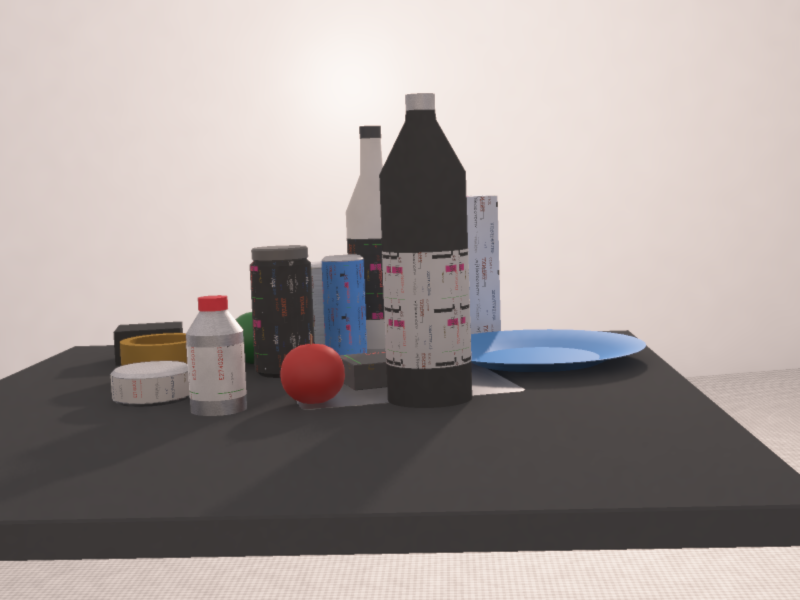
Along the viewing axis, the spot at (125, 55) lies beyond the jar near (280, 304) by 3387mm.
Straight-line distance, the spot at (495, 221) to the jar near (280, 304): 342mm.
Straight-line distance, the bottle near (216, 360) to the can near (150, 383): 100mm.
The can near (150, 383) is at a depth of 1081mm.
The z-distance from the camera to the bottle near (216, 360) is 1026mm.
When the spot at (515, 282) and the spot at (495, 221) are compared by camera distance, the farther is the spot at (515, 282).
